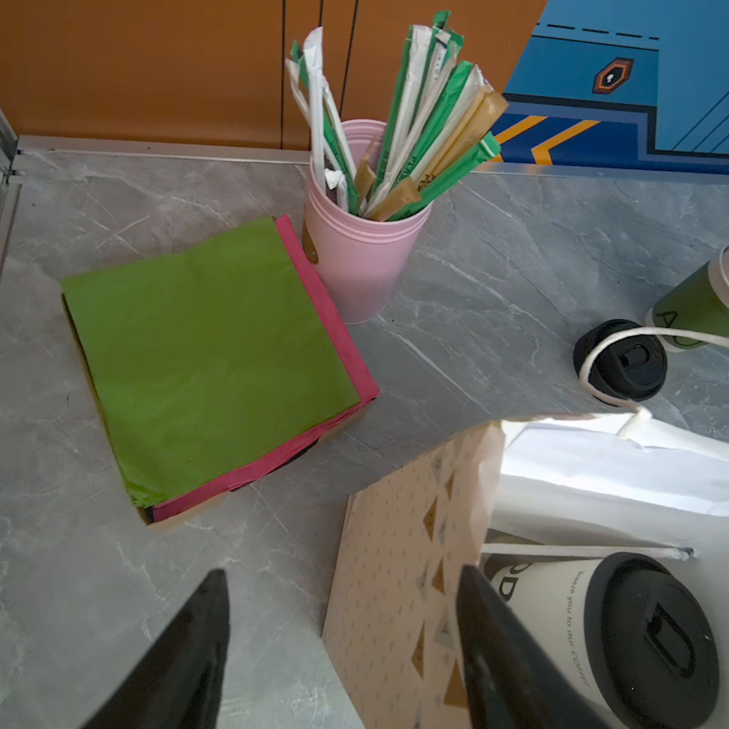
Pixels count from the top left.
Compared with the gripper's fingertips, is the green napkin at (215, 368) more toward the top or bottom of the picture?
The green napkin at (215, 368) is nearer the top of the picture than the gripper's fingertips.
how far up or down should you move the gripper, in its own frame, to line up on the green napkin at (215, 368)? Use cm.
It's 8.3 centimetres down.
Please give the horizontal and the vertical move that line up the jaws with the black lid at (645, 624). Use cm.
Correction is 16.4 centimetres right and 13.2 centimetres down.
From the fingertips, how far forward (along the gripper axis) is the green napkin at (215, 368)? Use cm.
The green napkin at (215, 368): 25.9 centimetres.
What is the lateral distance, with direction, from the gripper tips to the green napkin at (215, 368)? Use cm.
For the green napkin at (215, 368): 11.0 centimetres left.
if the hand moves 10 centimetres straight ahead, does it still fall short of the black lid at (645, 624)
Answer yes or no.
no
